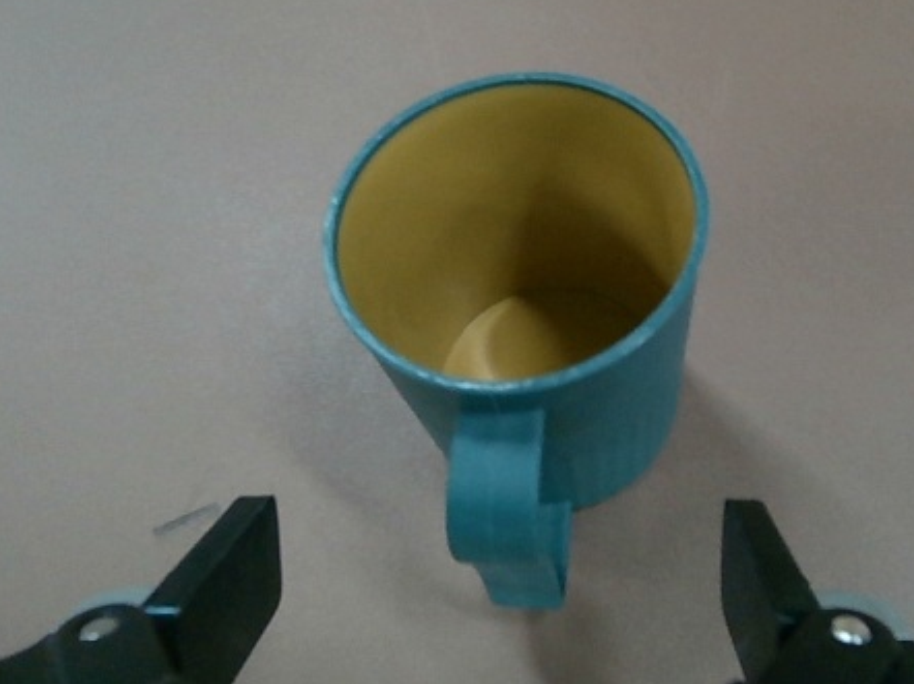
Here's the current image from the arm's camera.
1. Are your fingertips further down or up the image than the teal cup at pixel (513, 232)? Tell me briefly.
The fingertips are further down in the image.
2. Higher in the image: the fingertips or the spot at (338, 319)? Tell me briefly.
In the image, the spot at (338, 319) appears higher than the fingertips.
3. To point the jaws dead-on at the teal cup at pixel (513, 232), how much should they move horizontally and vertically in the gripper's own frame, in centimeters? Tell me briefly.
Move the gripper 0.1 centimeters left and 6.0 centimeters up.
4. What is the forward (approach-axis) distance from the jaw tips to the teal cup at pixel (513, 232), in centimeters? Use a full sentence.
The forward offset of the teal cup at pixel (513, 232) from the gripper's fingertips along the tool axis is 8.1 centimeters.
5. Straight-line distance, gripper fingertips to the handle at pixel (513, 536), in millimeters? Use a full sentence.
Measured at the fingertips, my distance to the handle at pixel (513, 536) is 14 millimeters.
